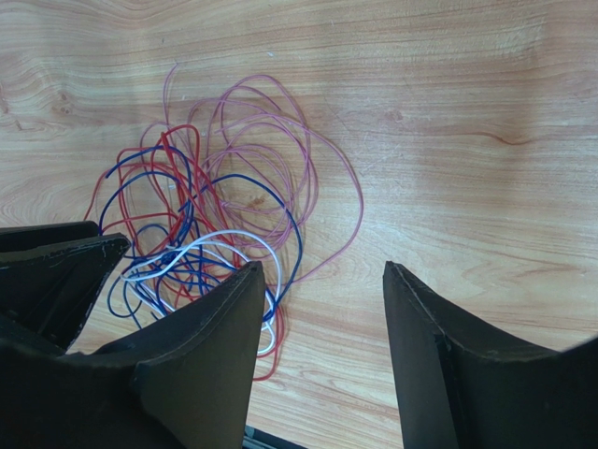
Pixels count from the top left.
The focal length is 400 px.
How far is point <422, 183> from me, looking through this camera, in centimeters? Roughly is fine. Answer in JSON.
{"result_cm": 21}
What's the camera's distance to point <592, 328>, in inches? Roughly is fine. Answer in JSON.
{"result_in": 8}
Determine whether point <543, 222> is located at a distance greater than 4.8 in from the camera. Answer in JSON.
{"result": true}
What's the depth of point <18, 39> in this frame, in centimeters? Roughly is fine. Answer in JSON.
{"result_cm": 34}
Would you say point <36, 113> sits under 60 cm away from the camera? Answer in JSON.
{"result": true}
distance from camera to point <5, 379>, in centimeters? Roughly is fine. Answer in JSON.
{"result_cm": 4}
